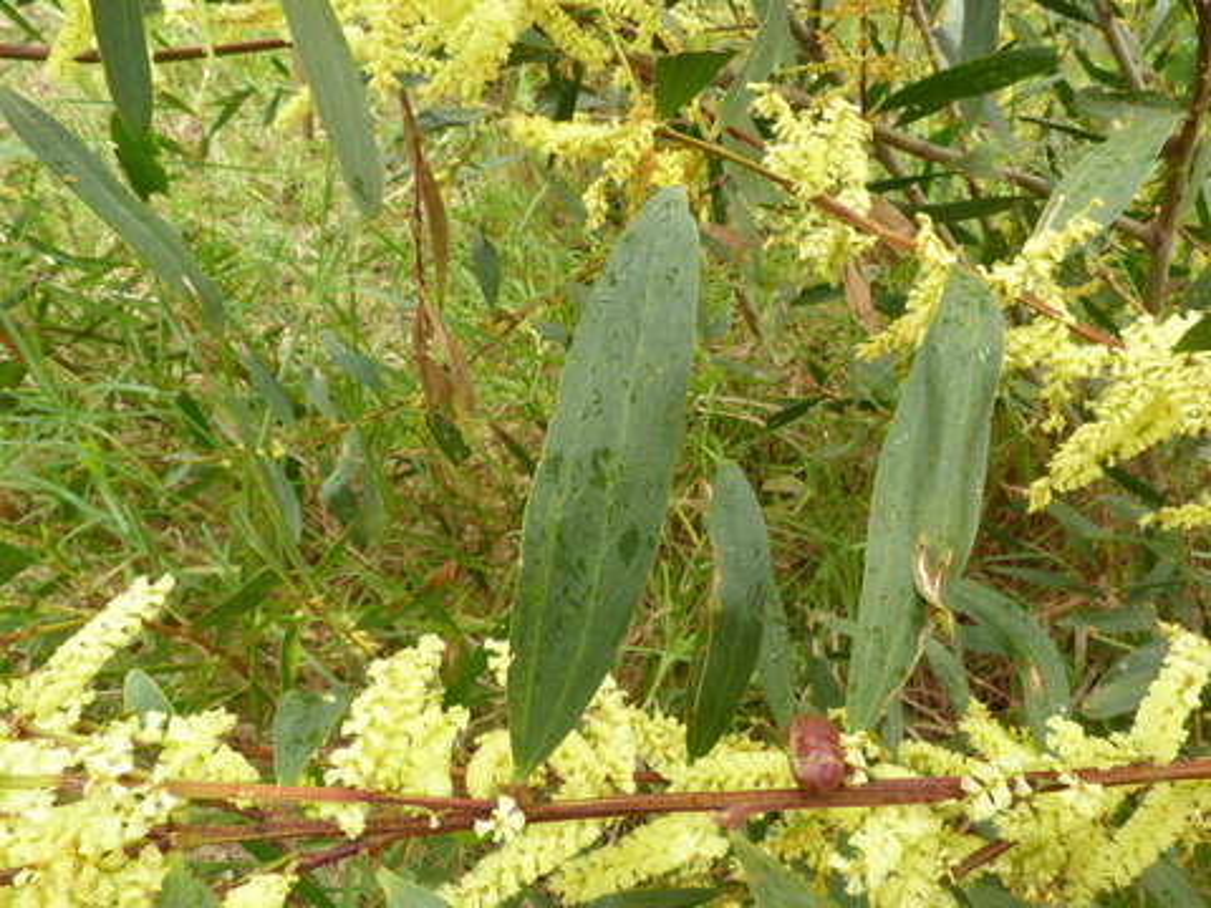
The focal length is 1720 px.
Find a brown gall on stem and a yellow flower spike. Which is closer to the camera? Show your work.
Brown gall on stem: at (816, 752), depth ≈ 28.3 cm
Yellow flower spike: at (816, 175), depth ≈ 33.1 cm
Depths: 28.3 < 33.1
Closer: brown gall on stem
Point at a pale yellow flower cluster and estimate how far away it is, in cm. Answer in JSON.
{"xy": [397, 732], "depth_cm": 28.1}
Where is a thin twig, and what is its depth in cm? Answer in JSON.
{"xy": [869, 223], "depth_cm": 33.5}
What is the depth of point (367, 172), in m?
0.311
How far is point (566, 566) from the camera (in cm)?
28.5
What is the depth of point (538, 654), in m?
0.290
